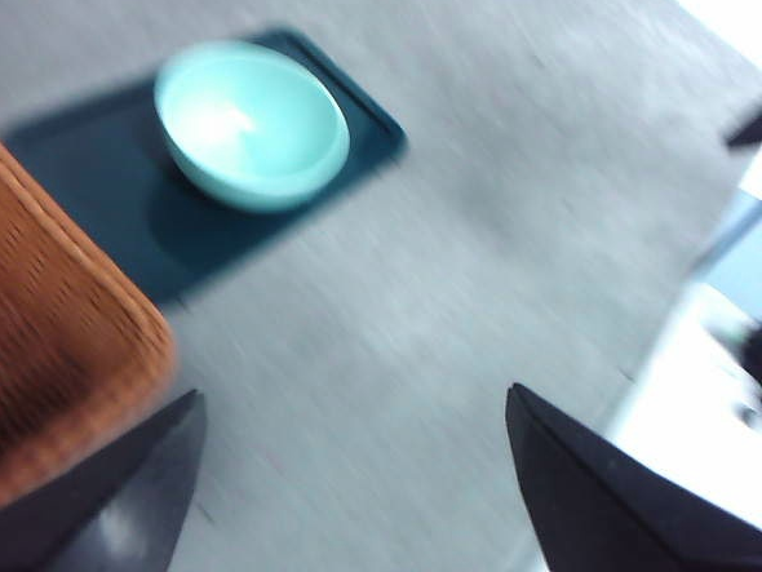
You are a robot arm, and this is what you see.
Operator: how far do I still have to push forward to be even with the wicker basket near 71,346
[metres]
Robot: roughly 0.170 m
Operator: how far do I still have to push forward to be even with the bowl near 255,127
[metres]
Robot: roughly 0.341 m
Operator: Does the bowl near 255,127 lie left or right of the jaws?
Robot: left
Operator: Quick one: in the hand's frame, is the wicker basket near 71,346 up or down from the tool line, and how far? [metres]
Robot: down: 0.079 m
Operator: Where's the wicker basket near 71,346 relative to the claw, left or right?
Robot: left
